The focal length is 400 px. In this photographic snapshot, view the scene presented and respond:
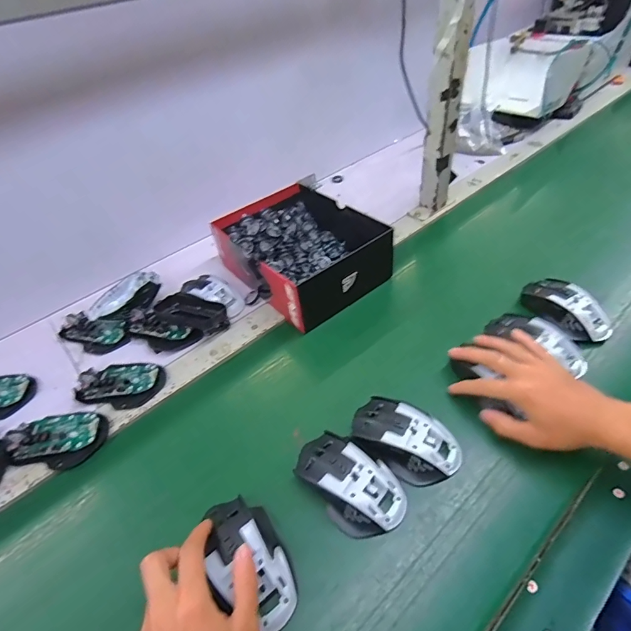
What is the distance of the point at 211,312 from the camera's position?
589 millimetres

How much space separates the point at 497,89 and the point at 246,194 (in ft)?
2.360

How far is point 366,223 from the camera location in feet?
2.086

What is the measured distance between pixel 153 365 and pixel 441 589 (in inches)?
16.73

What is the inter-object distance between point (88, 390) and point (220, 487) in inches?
14.85

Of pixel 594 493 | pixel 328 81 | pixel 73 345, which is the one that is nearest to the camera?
pixel 594 493

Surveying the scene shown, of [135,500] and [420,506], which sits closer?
[420,506]

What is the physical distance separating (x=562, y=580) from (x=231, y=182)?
0.910 metres

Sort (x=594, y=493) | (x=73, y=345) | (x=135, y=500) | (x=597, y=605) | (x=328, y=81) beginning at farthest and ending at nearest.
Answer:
(x=328, y=81) > (x=135, y=500) > (x=73, y=345) > (x=594, y=493) > (x=597, y=605)

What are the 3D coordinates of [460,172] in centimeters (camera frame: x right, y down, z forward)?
(31.7, -31.3, 88.6)

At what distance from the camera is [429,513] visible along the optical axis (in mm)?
390

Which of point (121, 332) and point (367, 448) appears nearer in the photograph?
point (367, 448)

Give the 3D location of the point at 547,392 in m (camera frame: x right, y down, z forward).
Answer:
(0.231, 0.077, 0.402)

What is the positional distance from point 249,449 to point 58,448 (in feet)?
1.423

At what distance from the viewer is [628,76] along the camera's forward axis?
1.191m

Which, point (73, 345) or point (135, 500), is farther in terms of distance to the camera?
point (135, 500)

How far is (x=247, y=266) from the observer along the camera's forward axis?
2.082ft

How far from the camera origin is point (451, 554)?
1.191ft

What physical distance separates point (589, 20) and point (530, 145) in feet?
1.248

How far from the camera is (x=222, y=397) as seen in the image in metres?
0.842

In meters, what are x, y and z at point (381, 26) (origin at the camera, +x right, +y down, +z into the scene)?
(0.125, -0.552, 0.770)

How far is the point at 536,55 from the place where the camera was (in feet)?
3.390

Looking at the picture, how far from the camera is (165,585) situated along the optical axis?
12.60 inches
